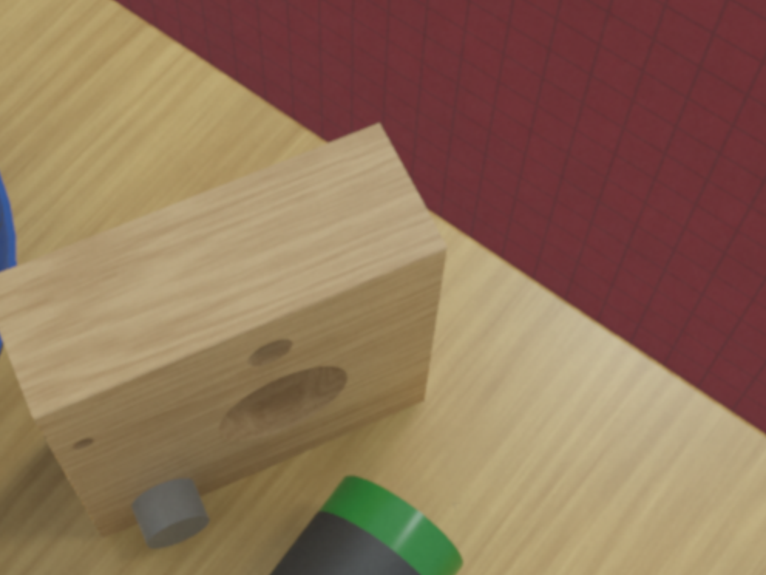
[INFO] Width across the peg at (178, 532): 2.2 centimetres
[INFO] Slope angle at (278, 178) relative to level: 0 deg
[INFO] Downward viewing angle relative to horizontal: 64 deg
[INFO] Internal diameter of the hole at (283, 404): 4.5 centimetres
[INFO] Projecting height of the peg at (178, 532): 1.4 centimetres
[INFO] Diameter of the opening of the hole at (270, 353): 1.4 centimetres
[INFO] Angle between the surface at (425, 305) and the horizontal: 90 deg
